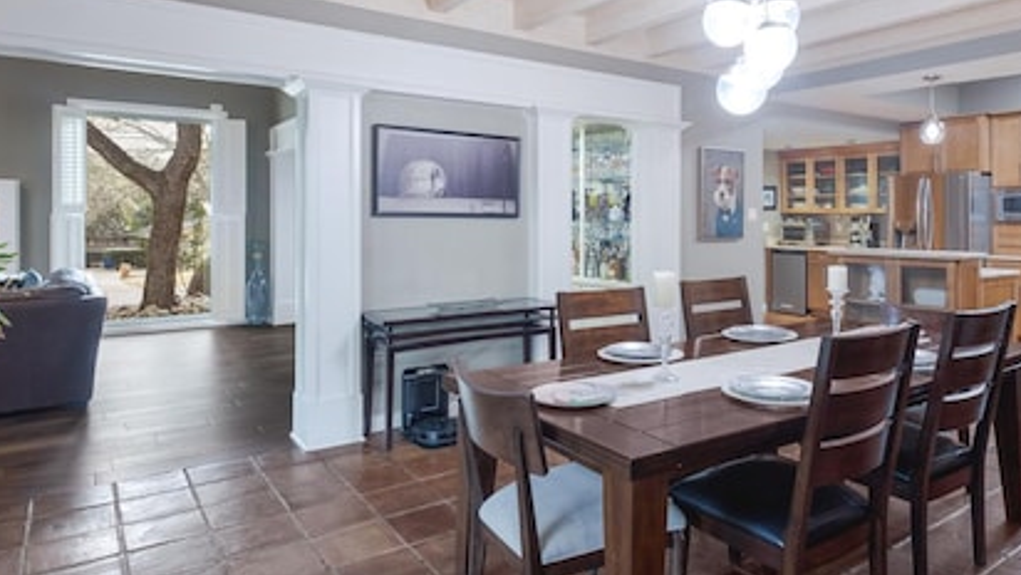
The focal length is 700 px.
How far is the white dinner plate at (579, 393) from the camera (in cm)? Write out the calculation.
Edge pixels: (532, 395), (617, 395)
True size ≈ 25.1 cm
Size in pixels = 617 − 532 = 85 px
Depth = focal length × true size ÷ size in pixels = 700 × 25.1 ÷ 85 = 206.7 cm
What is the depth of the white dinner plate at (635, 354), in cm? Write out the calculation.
Edge pixels: (597, 352), (685, 355)
True size ≈ 33.4 cm
Size in pixels = √((685 − 597)² + (355 − 352)²) = 88 px
Depth = focal length × true size ÷ size in pixels = 700 × 33.4 ÷ 88 = 265.7 cm
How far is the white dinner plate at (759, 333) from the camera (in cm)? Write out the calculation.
Edge pixels: (721, 333), (798, 334)
True size ≈ 34.0 cm
Size in pixels = √((798 − 721)² + (334 − 333)²) = 77 px
Depth = focal length × true size ÷ size in pixels = 700 × 34.0 ÷ 77 = 309.1 cm
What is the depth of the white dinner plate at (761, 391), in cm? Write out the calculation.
Edge pixels: (721, 390), (811, 390)
True size ≈ 26.6 cm
Size in pixels = 811 − 721 = 90 px
Depth = focal length × true size ÷ size in pixels = 700 × 26.6 ÷ 90 = 206.9 cm
